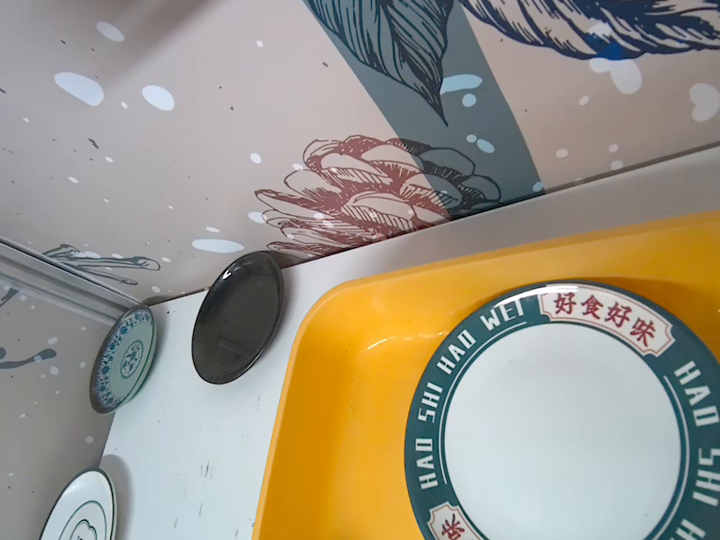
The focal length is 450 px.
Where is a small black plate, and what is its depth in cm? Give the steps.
Pixel: (240, 313)
Edge pixels: (209, 382), (268, 253)
Size in pixels = √((268 − 209)² + (382 − 253)²) = 142 px
True size ≈ 15.1 cm
Distance = focal length × true size ÷ size in pixels = 450 × 15.1 ÷ 142 = 47.9 cm
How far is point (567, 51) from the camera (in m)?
0.280
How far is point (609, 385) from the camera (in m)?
0.260
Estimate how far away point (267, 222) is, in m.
0.477
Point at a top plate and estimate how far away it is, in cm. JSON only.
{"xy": [580, 454], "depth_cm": 25.4}
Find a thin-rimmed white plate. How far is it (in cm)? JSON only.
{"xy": [77, 539], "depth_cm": 55.3}
